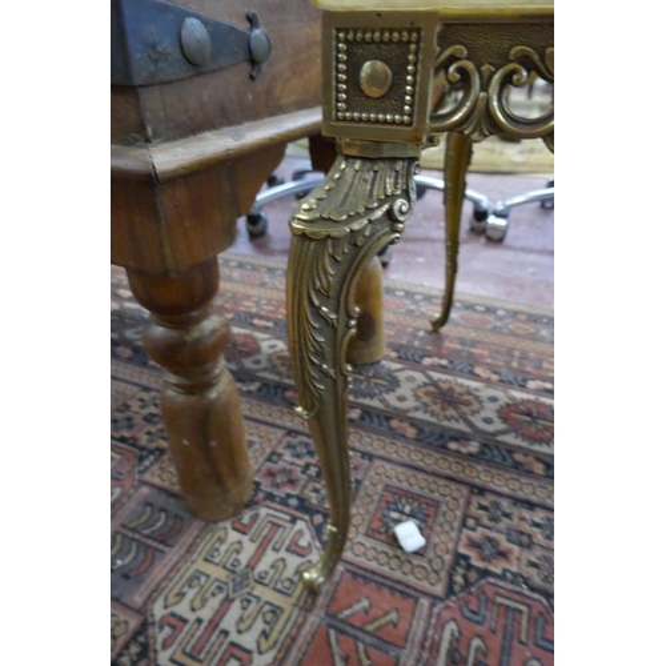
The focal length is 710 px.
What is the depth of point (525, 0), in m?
0.489
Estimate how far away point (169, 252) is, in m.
0.554
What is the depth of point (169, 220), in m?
0.544
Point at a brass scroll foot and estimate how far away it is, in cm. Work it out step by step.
Pixel: (334, 315)
Edges: (307, 586), (354, 159)
Apparent size = √((354 - 307)² + (586 - 159)²) = 430 px
True size ≈ 34.0 cm
Distance = focal length × true size / apparent size = 710 × 34.0 / 430 = 56.1 cm
